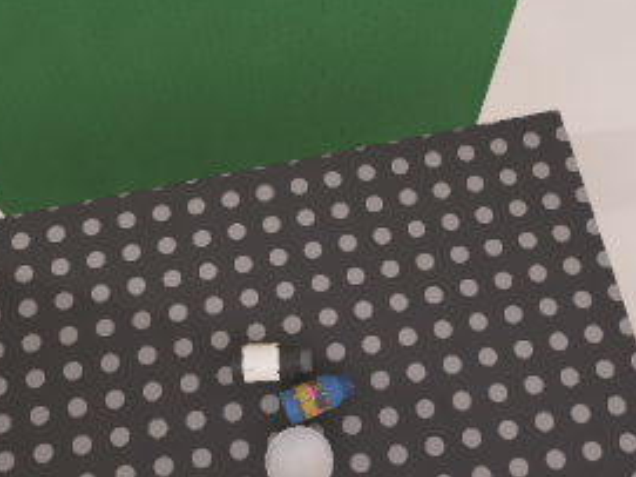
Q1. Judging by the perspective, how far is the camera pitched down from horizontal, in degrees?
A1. 70

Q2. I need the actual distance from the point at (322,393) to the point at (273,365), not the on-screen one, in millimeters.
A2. 73

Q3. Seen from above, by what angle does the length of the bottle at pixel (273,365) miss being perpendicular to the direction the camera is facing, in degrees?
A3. 2

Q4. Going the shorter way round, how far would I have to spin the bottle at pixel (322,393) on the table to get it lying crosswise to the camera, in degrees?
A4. 23

